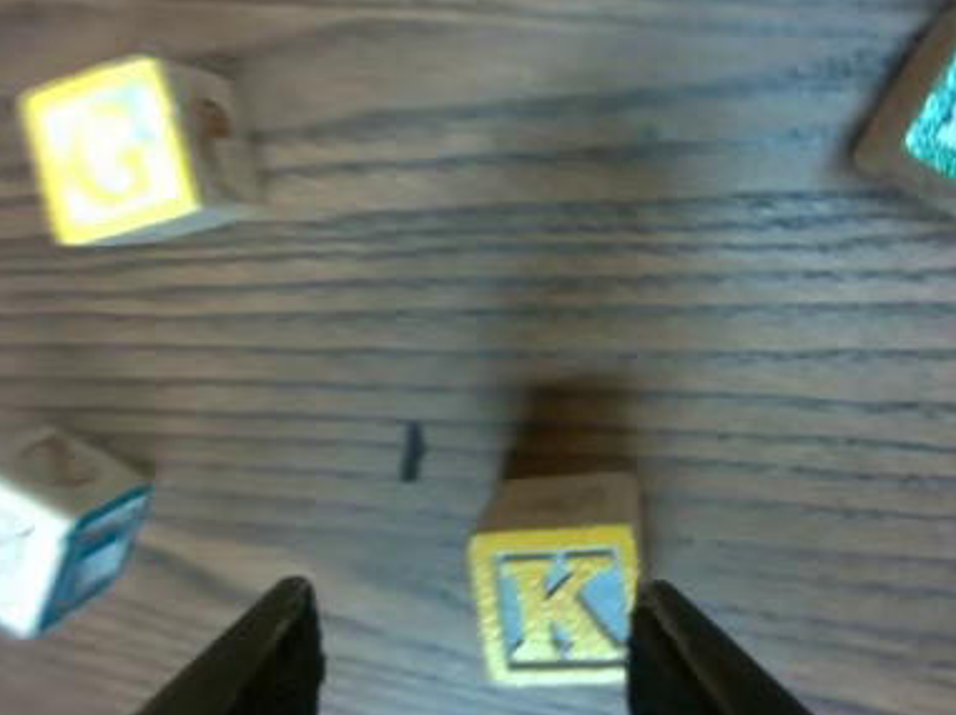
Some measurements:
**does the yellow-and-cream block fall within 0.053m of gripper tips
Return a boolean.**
false

